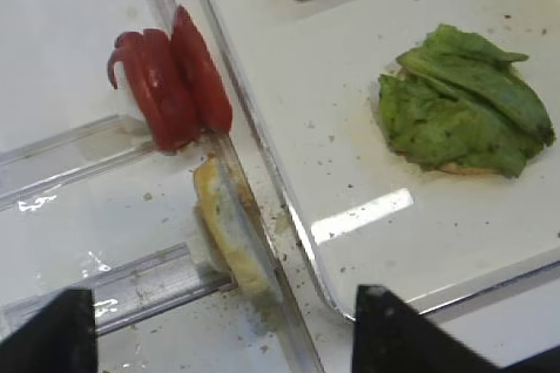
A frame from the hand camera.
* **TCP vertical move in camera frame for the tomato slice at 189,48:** up
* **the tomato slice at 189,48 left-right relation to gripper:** left
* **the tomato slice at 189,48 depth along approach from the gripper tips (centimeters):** 24.5
